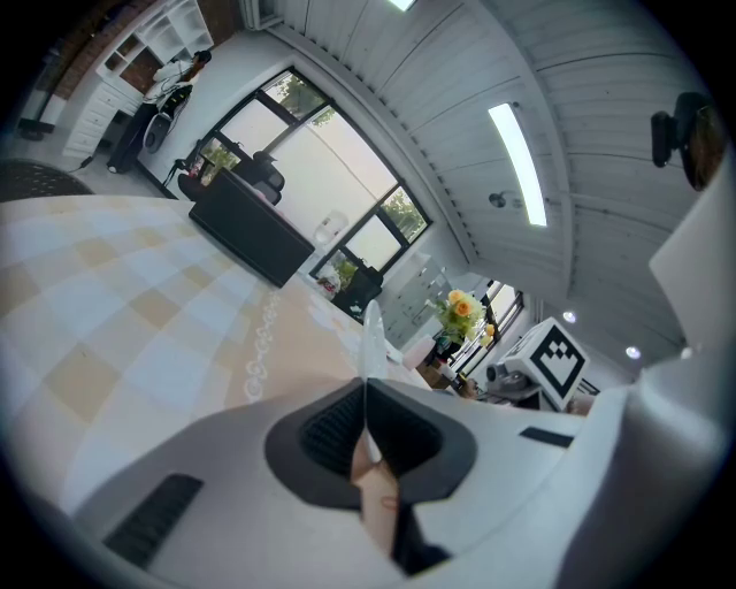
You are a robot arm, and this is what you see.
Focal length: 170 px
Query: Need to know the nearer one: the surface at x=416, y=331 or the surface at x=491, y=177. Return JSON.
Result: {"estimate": "surface at x=491, y=177"}
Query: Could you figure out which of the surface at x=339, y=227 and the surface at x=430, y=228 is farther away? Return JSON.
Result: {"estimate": "surface at x=430, y=228"}
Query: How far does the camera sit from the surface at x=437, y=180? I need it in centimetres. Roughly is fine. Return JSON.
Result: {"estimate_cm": 229}
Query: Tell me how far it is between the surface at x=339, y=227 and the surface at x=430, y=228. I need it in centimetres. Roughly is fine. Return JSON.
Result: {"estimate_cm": 161}
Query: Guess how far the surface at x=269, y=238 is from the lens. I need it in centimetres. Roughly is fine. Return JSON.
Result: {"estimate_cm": 25}
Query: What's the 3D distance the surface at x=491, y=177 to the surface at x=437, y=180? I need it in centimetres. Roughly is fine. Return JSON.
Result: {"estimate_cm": 87}
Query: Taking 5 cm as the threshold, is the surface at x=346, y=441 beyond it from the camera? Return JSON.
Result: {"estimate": true}
